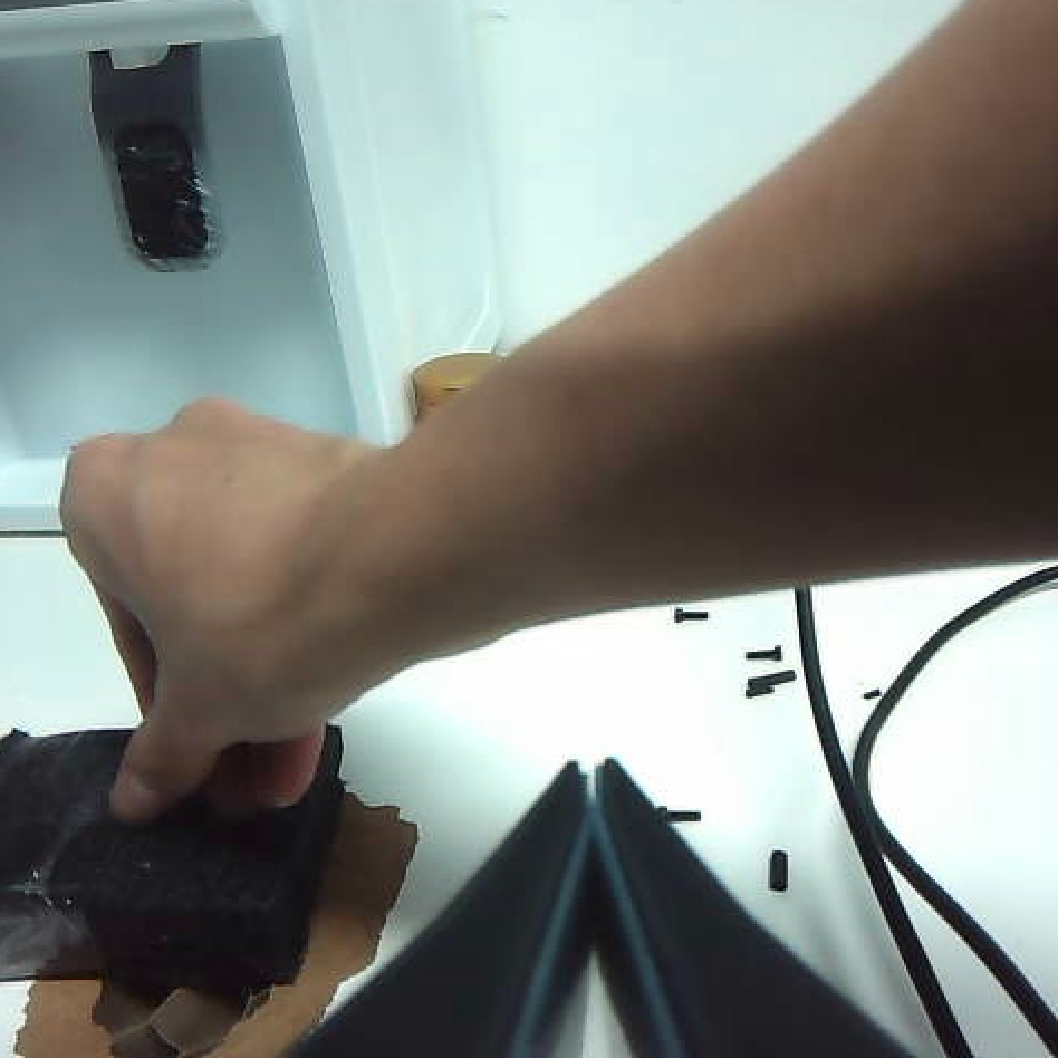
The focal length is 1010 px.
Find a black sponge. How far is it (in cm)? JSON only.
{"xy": [21, 885], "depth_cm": 25.7}
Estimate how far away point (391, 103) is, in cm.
44.6
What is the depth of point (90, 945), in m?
0.261
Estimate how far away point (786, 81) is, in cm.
60.2
